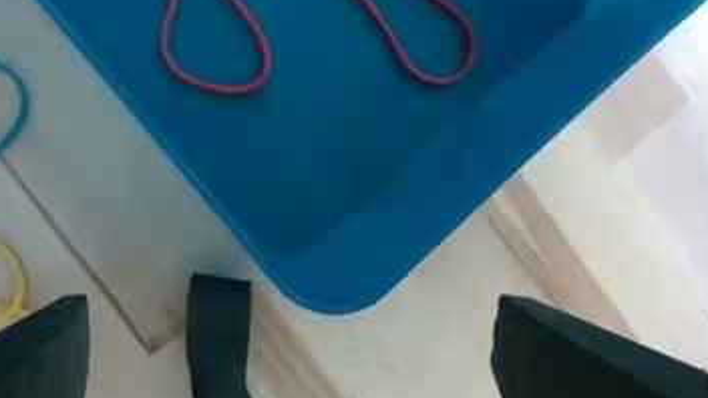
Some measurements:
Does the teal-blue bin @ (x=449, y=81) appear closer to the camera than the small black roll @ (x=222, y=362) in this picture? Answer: No
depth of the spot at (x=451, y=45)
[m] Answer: About 0.250 m
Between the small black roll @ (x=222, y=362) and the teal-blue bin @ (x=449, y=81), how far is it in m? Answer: About 0.128 m
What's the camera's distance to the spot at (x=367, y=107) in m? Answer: About 0.238 m
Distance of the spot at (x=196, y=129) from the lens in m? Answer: About 0.220 m
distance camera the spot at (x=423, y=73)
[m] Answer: About 0.243 m
